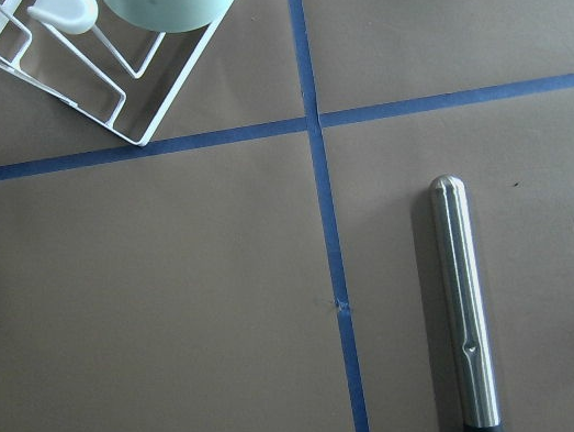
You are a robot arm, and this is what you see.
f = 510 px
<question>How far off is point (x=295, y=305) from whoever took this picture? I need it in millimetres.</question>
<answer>Roughly 367 mm from the viewpoint.</answer>
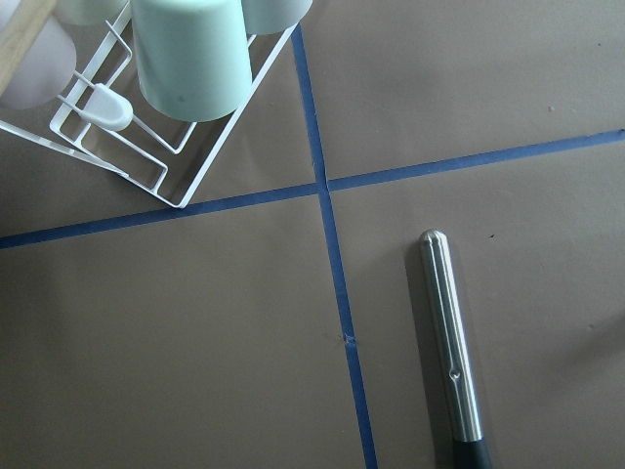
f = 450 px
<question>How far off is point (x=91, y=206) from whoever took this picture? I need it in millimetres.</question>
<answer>Roughly 393 mm from the viewpoint.</answer>
